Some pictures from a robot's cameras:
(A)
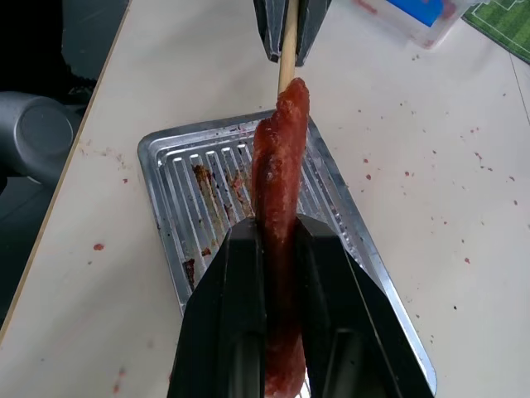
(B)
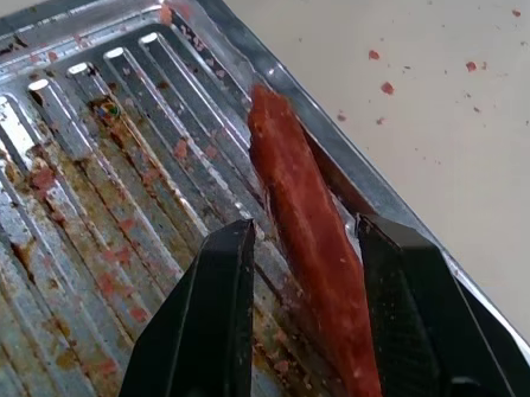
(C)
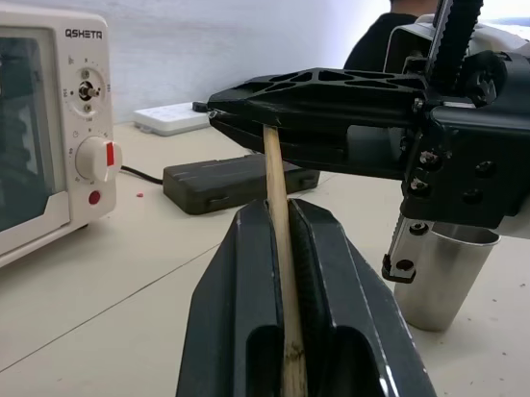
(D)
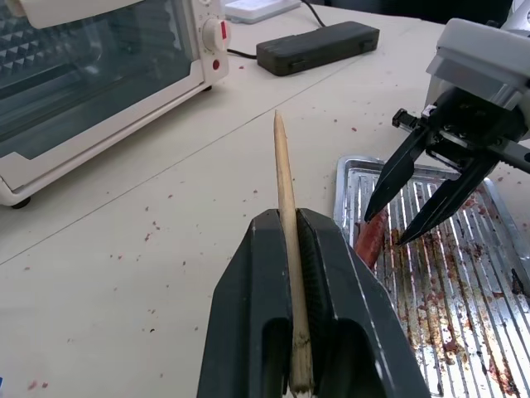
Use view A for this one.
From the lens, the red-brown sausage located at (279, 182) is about 8.5 cm away.
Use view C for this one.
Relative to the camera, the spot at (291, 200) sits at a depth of 9.4 cm.
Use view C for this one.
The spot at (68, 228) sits 30.4 cm from the camera.
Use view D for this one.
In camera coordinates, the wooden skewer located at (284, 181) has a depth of 11.1 cm.
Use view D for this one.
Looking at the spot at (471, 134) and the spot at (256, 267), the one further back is the spot at (471, 134).
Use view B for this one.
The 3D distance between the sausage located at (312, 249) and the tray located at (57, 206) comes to 7.2 cm.
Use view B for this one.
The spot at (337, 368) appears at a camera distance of 11.6 cm.
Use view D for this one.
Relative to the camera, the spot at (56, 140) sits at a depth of 29.2 cm.
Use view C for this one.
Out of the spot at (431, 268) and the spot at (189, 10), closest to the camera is the spot at (431, 268).
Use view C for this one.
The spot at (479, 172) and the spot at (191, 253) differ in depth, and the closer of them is the spot at (479, 172).
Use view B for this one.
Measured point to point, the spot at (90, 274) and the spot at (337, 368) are 6.9 cm apart.
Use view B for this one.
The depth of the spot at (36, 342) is 11.7 cm.
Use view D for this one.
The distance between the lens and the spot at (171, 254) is 25.6 cm.
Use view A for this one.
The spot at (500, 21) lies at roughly 38.6 cm from the camera.
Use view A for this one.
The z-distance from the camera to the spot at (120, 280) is 19.7 cm.
